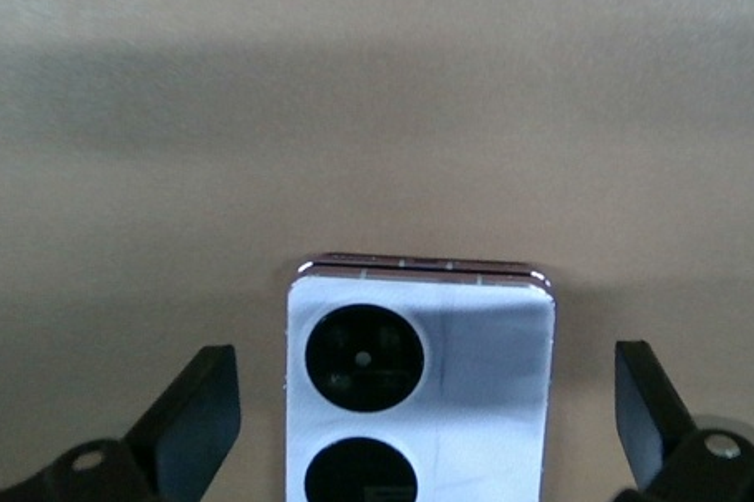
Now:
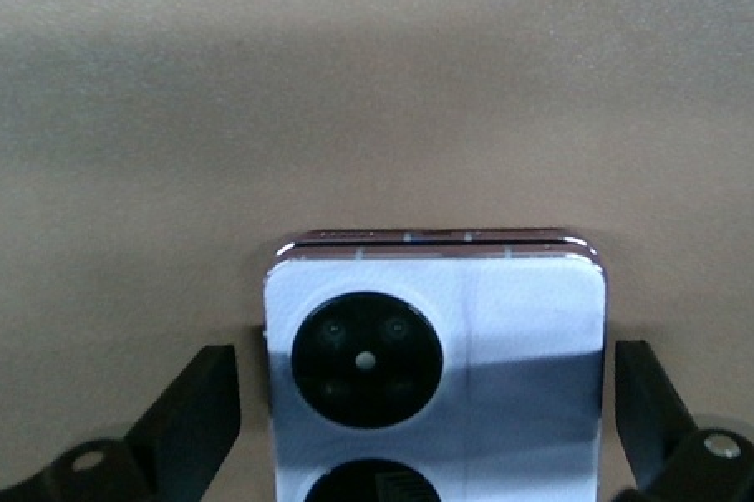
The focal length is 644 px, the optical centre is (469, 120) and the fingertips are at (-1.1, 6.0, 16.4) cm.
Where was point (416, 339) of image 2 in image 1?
[403, 344]
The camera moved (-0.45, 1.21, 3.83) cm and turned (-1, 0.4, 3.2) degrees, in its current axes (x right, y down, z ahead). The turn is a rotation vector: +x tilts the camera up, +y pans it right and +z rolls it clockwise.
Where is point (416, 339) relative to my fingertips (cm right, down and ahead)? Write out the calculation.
Match in image 1: (403, 344)
Lens distortion: small
Corrected for the turn = (403, 344) rotated by (1, -0.4, -3.2) degrees = (411, 335)
Parallax in x = 411 − 416 = -5 px, too small to triangulate
Depth ≈ 13.4 cm
Right of the camera = (x − centre x) × depth / focal length = (416 − 469) × 13.4 / 644 = -1.1 cm
Down from the camera = (y − centre y) × depth / focal length = (339 − 120) × 13.4 / 644 = 4.6 cm
From the fingertips = (right, down, depth) − fingertips = (-1.1, 4.6, 13.4) − (-1.1, 6.0, 16.4) = (0.0, -1.4, -3.0) cm
Between the fingers? maybe
